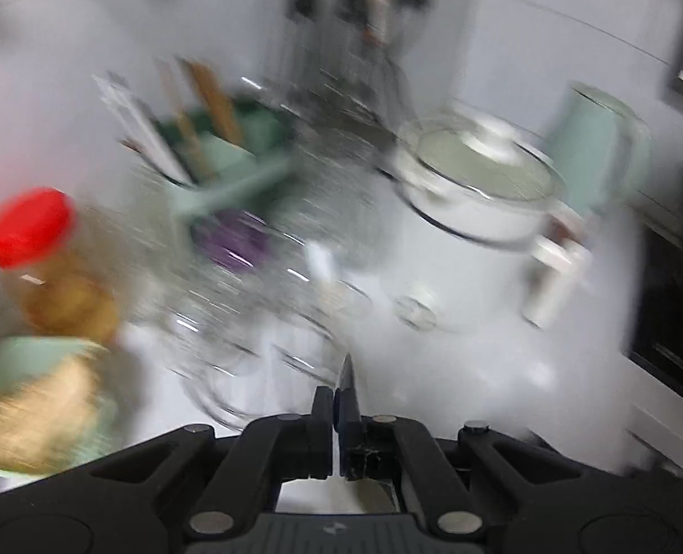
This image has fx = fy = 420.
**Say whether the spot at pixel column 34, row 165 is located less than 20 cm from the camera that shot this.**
No

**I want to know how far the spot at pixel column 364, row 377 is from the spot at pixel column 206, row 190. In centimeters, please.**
24.4 cm

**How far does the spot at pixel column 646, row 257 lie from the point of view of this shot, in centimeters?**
65.3 cm.

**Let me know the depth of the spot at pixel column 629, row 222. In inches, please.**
That's 30.0 in.

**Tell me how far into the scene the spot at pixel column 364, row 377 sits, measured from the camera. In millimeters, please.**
The depth is 419 mm.

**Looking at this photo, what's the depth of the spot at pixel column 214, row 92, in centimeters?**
The camera is 36.9 cm from the spot at pixel column 214, row 92.

